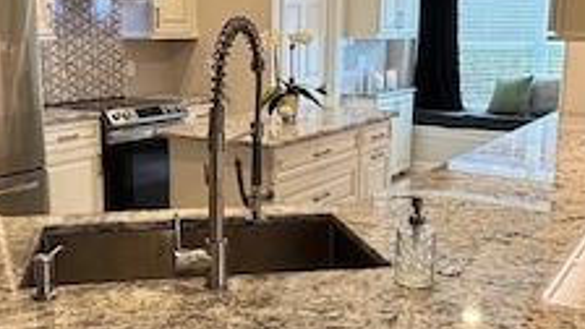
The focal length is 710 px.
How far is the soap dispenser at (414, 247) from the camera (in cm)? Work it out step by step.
Edge pixels: (414, 194), (414, 289)
Actual span ≈ 17.3 cm
Span in pixels = 289 - 194 = 95 px
Distance from the camera = focal length · actual span / span in pixels = 710 · 17.3 / 95 = 129.3 cm
